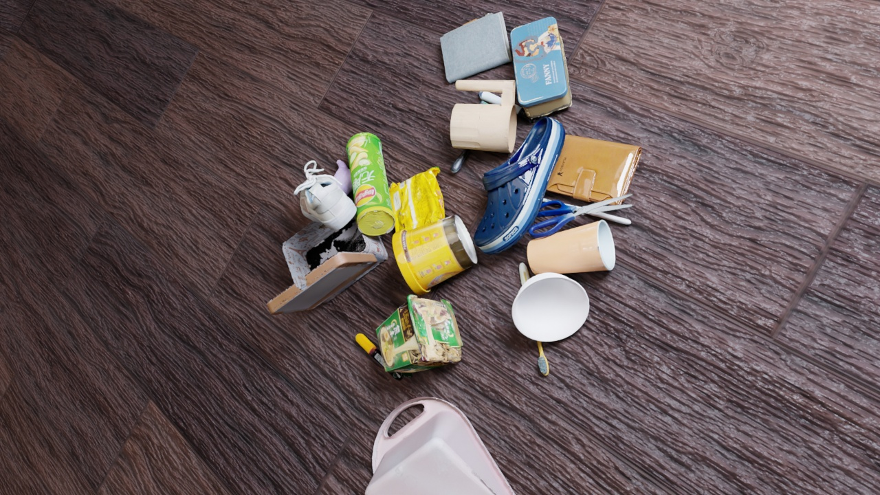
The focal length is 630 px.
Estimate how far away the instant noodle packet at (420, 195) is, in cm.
117.3
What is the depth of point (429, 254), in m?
1.032
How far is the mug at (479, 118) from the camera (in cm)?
109.9
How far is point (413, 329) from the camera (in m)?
1.017
